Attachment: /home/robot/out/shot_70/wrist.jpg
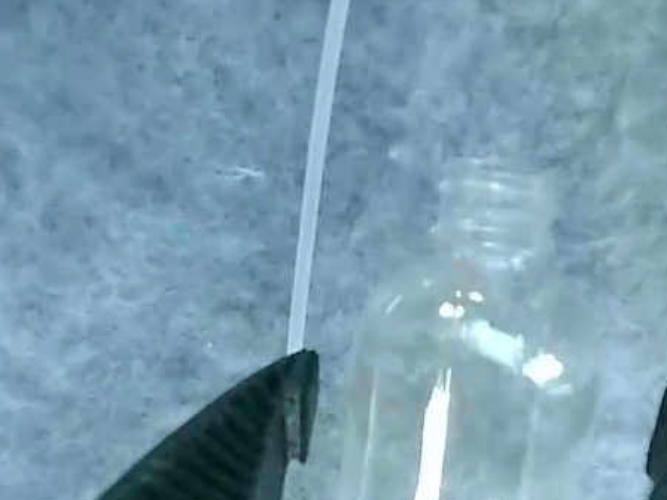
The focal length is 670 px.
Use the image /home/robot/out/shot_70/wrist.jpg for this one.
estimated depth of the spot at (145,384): 139 millimeters
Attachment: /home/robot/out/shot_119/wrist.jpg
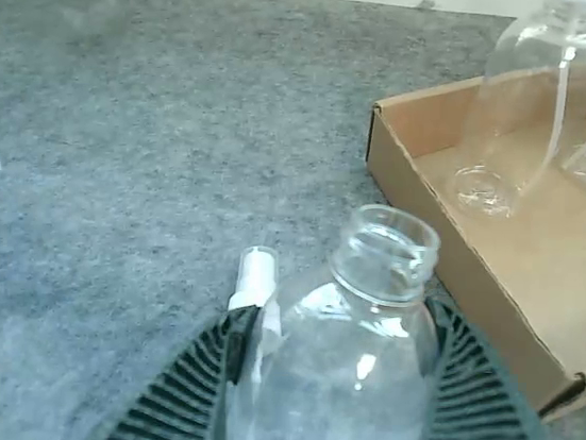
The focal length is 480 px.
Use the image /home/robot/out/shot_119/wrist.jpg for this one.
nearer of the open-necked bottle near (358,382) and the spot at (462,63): The open-necked bottle near (358,382)
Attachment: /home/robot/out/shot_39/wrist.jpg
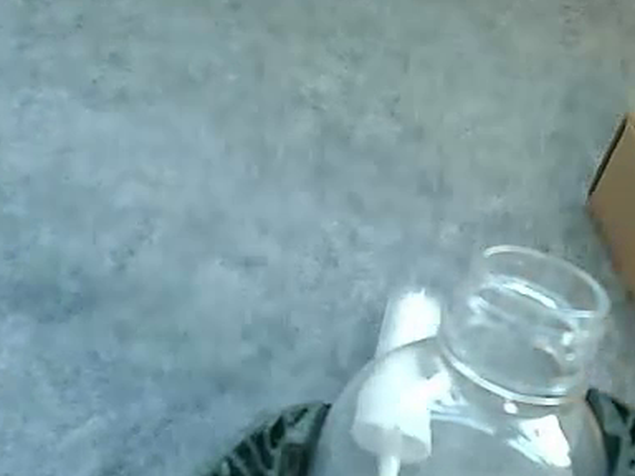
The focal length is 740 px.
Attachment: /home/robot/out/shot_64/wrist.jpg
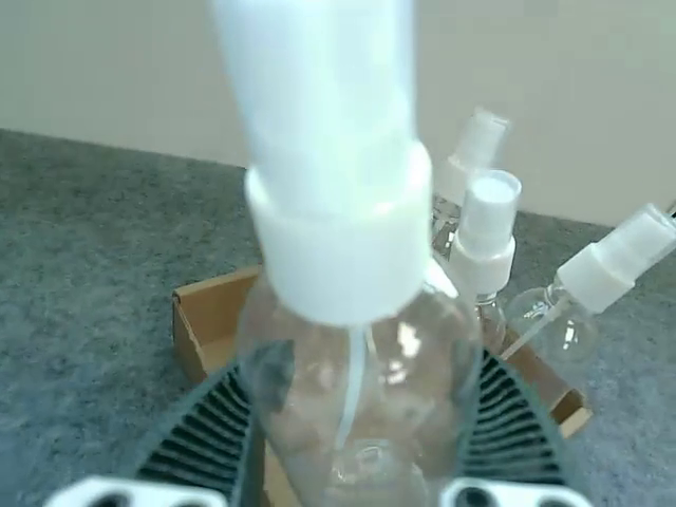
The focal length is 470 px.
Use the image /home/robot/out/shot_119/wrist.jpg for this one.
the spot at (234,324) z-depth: 107 millimeters
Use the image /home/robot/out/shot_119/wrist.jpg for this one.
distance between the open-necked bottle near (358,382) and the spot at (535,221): 178 millimeters
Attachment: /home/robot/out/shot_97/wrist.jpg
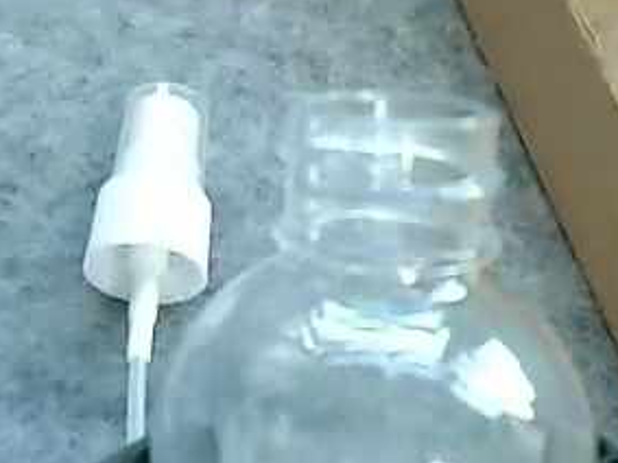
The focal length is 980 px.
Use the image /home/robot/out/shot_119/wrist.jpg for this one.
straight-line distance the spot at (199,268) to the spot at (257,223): 36 millimeters
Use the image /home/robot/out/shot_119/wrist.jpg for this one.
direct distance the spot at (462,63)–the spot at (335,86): 93 millimeters
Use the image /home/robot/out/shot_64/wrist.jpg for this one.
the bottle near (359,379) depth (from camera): 82 millimeters
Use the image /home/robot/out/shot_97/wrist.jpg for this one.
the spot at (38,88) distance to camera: 215 millimeters
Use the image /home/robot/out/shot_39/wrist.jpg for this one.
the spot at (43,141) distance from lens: 257 millimeters
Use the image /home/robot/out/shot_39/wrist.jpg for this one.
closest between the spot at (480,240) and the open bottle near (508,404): The open bottle near (508,404)
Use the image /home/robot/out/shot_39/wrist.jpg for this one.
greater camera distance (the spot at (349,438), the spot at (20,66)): The spot at (20,66)
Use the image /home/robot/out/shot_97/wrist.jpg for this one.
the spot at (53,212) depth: 198 millimeters
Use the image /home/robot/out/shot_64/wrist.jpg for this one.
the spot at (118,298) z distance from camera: 272 millimeters
